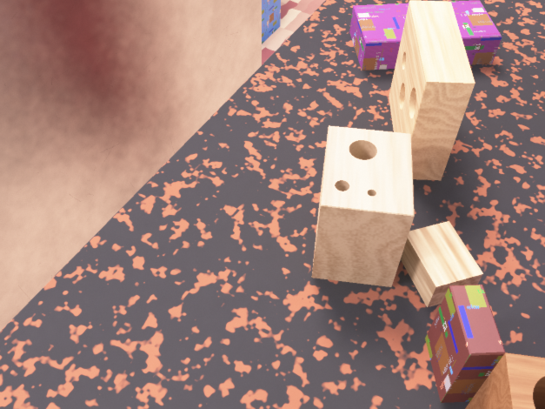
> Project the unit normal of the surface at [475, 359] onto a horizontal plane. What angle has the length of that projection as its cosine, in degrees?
0
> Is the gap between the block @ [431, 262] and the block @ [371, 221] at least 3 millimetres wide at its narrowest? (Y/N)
Y.
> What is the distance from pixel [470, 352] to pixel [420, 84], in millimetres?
178
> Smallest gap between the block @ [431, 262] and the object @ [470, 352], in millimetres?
21
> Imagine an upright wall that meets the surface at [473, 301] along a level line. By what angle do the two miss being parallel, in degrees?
90
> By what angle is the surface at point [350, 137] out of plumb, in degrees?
89
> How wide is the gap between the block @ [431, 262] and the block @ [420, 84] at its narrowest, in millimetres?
57
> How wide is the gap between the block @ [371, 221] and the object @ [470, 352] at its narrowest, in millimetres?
39
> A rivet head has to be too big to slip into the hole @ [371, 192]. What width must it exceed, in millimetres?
5
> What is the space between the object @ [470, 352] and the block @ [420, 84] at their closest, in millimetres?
127
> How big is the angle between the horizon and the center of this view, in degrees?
50
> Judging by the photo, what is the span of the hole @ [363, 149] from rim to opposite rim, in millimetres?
17
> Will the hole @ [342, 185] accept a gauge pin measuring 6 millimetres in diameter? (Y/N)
Y.
